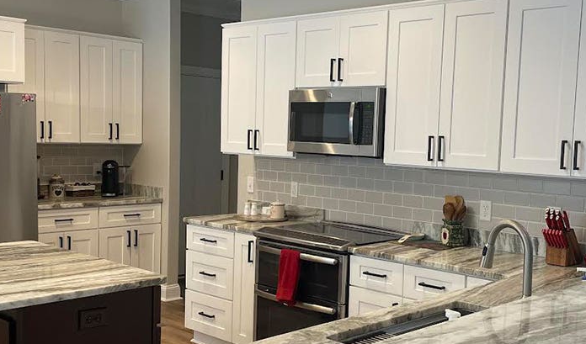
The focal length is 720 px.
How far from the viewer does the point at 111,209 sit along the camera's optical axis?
5986 millimetres

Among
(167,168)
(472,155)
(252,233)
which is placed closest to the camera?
(472,155)

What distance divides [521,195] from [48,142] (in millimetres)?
3798

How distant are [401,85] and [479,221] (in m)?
0.92

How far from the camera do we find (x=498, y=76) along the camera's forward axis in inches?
148

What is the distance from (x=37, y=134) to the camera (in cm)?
571

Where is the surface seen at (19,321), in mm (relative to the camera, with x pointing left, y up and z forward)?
(1006, -553, 2663)

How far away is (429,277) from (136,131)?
11.9 ft

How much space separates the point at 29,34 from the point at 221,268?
253 centimetres

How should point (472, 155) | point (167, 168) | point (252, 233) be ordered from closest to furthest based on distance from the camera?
point (472, 155), point (252, 233), point (167, 168)

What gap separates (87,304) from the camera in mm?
2848

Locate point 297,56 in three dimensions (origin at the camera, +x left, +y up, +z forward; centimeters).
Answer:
(-3, 75, 473)

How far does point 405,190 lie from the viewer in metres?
4.55

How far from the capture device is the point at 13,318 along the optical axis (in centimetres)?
270

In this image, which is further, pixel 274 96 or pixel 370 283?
pixel 274 96

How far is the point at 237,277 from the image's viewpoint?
15.5 ft

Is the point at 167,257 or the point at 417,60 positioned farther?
the point at 167,257

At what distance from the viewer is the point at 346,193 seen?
490cm

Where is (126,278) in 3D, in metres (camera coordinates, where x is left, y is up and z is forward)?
(0.68, -0.44, 2.97)

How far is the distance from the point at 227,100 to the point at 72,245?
5.85 feet

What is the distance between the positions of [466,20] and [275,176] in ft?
6.64

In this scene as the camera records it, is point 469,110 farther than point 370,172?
No

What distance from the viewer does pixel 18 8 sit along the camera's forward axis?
5997 mm
